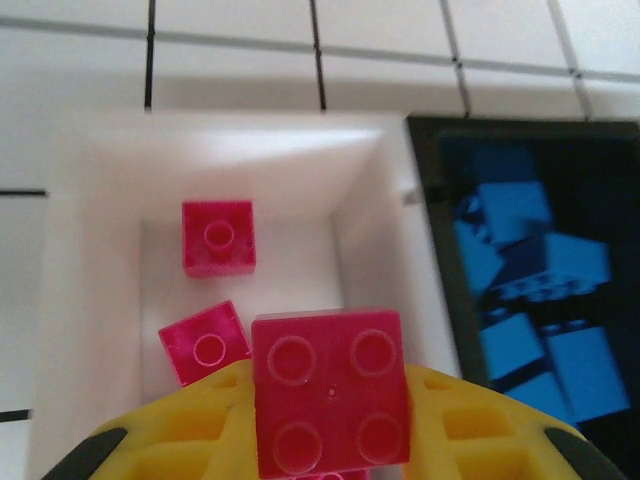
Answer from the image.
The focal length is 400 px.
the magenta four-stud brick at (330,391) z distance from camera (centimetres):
6.5
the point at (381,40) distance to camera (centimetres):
26.2
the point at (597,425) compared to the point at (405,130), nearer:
point at (405,130)
